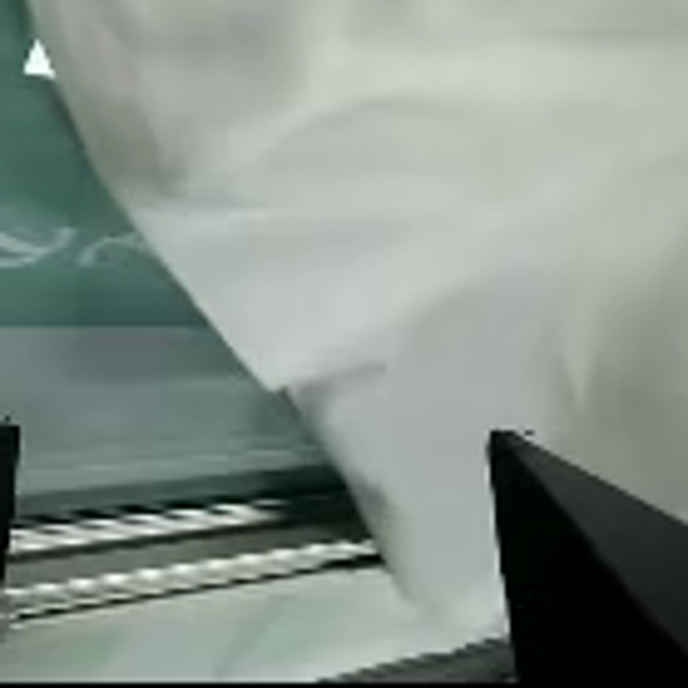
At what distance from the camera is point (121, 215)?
185mm

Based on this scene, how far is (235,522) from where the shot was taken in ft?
0.900

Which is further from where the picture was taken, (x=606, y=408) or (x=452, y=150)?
(x=606, y=408)

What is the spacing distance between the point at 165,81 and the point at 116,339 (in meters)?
0.058

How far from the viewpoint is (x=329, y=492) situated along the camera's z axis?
29.1cm

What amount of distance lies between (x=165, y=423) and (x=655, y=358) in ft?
0.438

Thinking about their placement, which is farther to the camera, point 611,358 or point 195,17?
point 611,358

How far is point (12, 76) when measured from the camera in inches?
6.11

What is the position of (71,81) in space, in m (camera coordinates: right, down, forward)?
(-0.037, -0.036, 0.158)

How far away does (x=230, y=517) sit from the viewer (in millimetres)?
273

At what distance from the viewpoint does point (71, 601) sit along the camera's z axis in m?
0.255

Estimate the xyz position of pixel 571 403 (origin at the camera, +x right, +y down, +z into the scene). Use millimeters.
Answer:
(58, 15, 309)

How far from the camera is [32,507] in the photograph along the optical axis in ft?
0.780

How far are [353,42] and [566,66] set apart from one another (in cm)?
4.9

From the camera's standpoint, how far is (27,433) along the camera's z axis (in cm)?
21.8

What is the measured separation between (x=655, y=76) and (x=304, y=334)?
0.081m

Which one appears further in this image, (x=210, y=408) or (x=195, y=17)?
(x=210, y=408)

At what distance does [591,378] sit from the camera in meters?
0.305

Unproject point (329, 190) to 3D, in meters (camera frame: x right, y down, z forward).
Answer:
(-0.002, -0.026, 0.200)

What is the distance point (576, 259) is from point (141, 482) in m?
0.105

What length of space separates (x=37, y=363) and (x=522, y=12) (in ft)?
0.330
